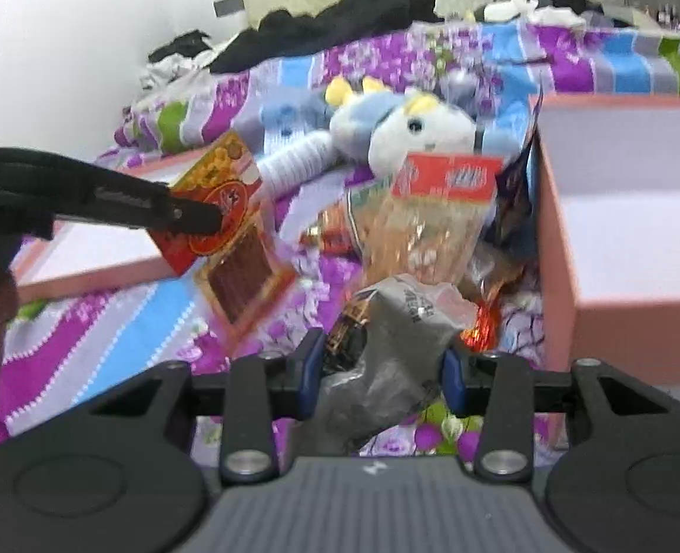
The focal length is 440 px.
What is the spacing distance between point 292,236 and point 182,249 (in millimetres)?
273

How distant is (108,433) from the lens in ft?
0.204

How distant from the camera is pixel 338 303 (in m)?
0.391

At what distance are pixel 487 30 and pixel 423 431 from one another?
751 mm

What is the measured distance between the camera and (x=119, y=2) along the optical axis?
5.074ft

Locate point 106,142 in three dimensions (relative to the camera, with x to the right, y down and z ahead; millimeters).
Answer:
(-1007, -537, 1607)

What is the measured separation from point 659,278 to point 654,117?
0.640 feet

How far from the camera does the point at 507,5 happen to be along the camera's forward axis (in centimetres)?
130.5

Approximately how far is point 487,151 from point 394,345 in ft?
1.280

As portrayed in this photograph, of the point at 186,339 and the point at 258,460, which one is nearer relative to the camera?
the point at 258,460

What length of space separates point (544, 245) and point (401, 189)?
0.473ft

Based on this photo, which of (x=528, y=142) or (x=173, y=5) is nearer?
(x=528, y=142)

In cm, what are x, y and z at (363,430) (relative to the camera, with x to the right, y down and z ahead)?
(0.7, 4.8, 13.0)

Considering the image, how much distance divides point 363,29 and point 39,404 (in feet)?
3.233

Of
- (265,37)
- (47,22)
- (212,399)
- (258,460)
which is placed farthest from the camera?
(47,22)

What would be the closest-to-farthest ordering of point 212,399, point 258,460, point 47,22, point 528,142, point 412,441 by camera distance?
point 258,460 < point 212,399 < point 412,441 < point 528,142 < point 47,22

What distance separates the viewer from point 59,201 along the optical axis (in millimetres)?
119

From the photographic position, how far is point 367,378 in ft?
0.418

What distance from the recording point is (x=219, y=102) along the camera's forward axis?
2.548 feet

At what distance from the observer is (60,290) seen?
48.7 cm

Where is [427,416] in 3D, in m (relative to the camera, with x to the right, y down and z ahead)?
(0.054, 0.091, 0.267)

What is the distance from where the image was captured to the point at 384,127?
1.611 feet
